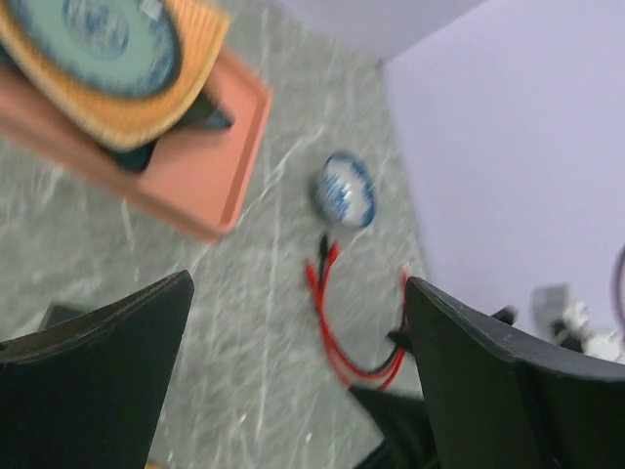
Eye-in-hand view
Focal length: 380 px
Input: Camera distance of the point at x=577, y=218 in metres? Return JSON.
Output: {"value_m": 0.659}
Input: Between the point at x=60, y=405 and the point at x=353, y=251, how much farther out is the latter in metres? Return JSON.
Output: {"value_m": 0.556}
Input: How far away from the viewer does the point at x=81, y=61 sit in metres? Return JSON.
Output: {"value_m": 0.318}
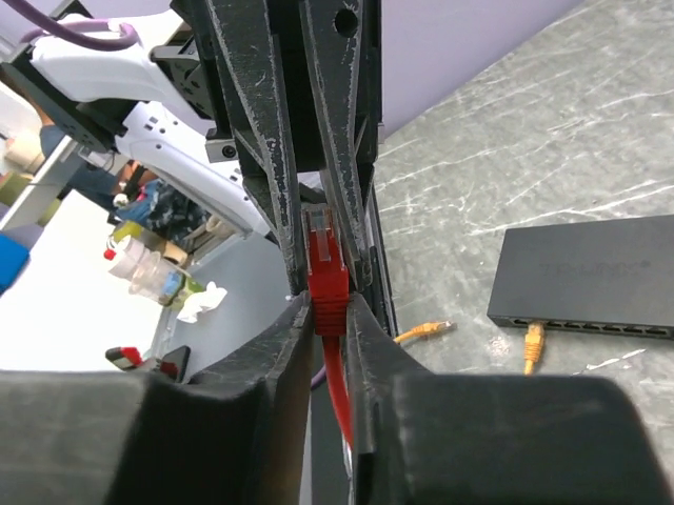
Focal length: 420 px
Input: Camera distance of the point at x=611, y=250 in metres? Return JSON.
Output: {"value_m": 0.349}
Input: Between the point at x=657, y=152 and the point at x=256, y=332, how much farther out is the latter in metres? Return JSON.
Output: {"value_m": 0.270}
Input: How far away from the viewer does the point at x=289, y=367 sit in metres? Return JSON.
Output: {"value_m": 0.083}
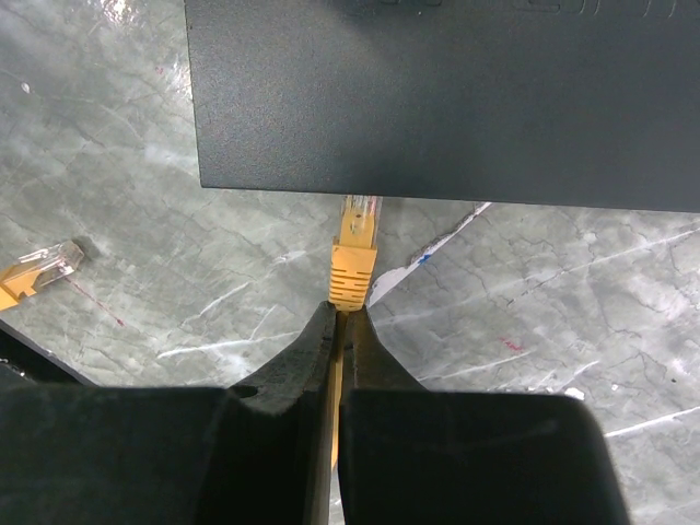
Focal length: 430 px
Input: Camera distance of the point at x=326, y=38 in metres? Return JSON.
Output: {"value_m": 0.097}
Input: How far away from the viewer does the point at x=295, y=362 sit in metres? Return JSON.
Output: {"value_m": 0.092}
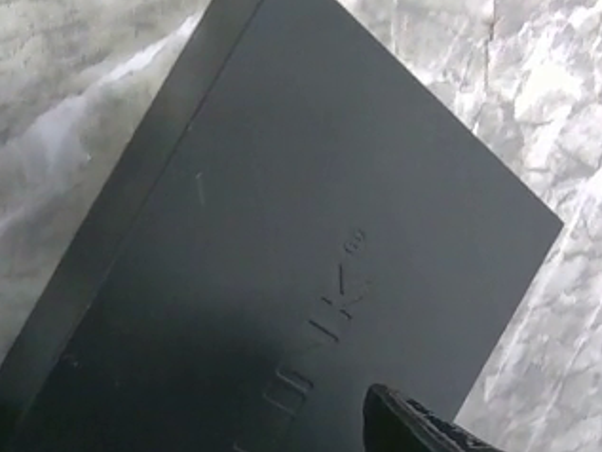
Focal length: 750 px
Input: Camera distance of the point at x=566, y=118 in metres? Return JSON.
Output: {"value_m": 0.228}
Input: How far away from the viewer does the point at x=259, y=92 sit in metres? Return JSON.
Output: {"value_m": 0.141}
